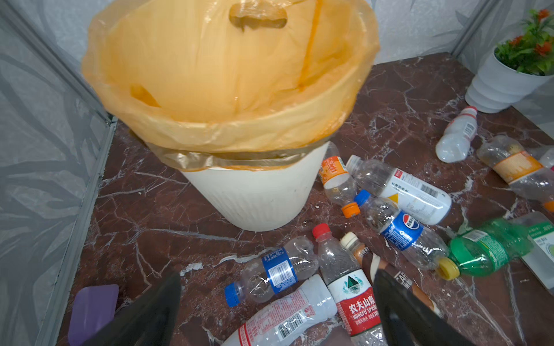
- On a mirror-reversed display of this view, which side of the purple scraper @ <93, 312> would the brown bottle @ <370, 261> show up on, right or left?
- Left.
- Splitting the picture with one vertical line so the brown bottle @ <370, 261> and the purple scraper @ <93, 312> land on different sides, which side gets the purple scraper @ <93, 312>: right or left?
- Left.
